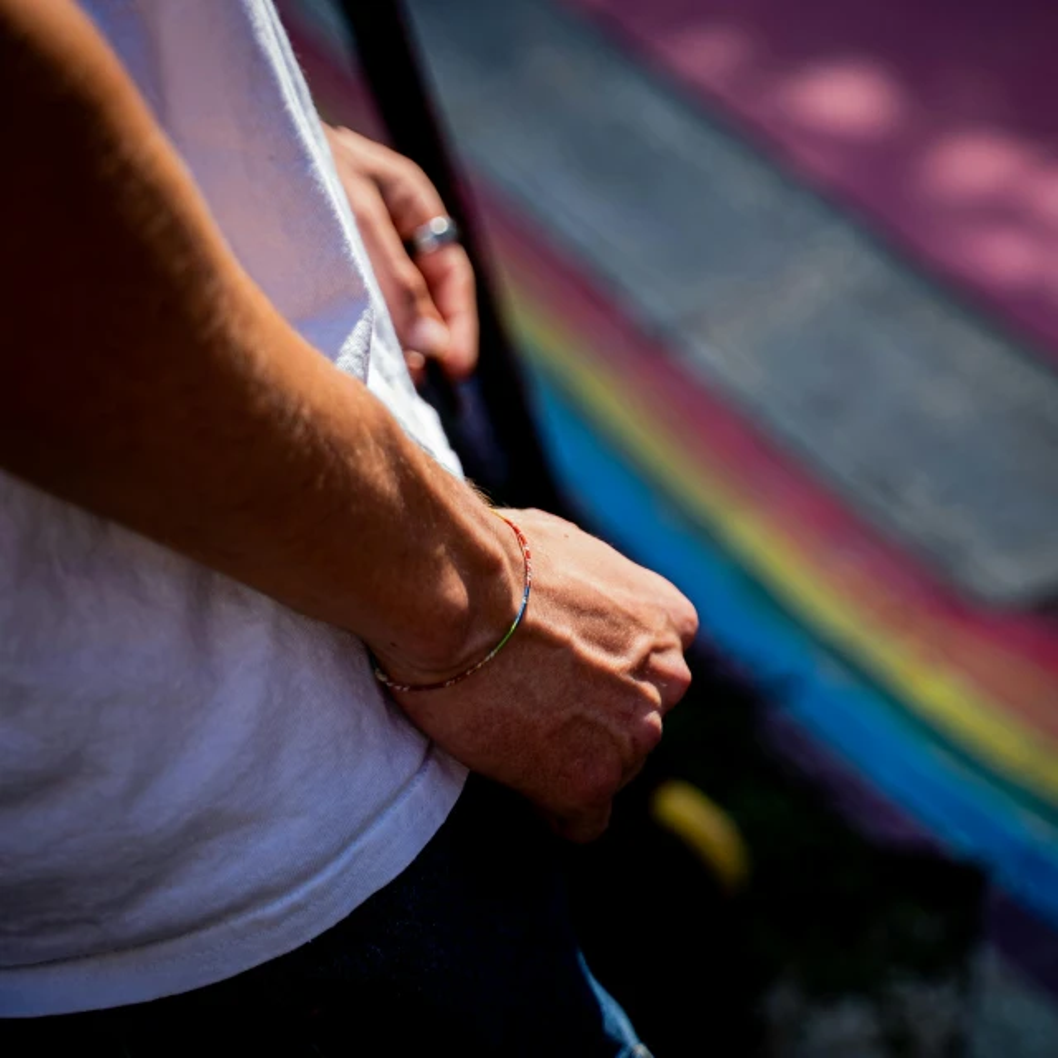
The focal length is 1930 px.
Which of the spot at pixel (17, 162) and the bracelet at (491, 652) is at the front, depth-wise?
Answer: spot at pixel (17, 162)
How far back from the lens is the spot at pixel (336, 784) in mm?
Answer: 528
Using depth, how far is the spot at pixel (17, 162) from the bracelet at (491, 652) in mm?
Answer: 197
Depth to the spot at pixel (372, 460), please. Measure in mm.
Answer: 499
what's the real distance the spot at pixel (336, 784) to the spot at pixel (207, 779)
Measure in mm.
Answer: 38
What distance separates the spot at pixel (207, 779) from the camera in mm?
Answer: 508
